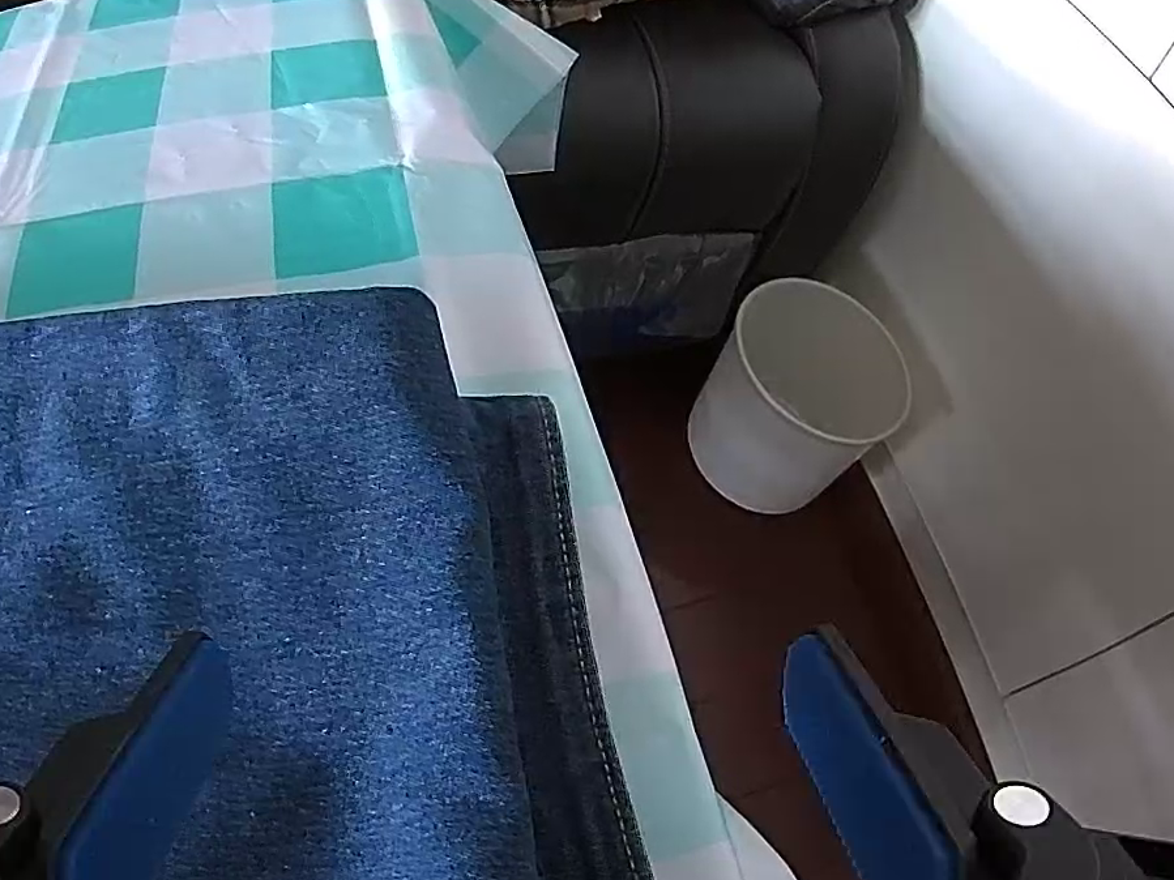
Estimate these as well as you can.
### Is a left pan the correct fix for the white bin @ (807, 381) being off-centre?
No

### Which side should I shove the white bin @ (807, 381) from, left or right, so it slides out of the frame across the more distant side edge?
Right

